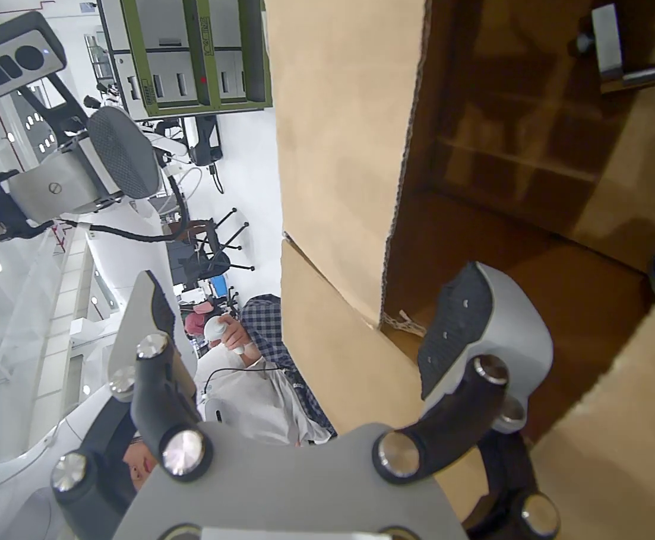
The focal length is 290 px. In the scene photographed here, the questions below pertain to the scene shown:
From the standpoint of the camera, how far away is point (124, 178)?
171 mm

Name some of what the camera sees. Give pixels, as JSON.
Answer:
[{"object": "rod", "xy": [611, 57]}]

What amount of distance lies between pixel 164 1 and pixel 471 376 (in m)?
1.870

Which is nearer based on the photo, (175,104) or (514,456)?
(514,456)

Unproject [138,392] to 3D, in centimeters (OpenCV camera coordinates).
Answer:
(-4.9, 3.2, 6.9)

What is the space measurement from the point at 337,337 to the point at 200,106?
5.428 feet

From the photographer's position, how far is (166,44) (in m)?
1.256

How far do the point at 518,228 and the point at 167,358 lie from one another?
23.3 cm

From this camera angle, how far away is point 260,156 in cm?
219.7

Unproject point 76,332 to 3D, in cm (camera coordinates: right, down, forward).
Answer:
(-439.1, 110.4, 452.2)

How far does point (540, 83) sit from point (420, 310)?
6.45 inches

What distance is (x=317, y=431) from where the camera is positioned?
94.4 centimetres

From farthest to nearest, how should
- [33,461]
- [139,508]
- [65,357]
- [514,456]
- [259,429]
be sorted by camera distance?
[65,357], [259,429], [33,461], [514,456], [139,508]

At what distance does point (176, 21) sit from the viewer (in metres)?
1.219

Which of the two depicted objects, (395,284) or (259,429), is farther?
(259,429)

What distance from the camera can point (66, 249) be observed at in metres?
5.104

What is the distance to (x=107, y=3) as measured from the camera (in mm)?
1106

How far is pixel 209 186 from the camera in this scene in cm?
366.1
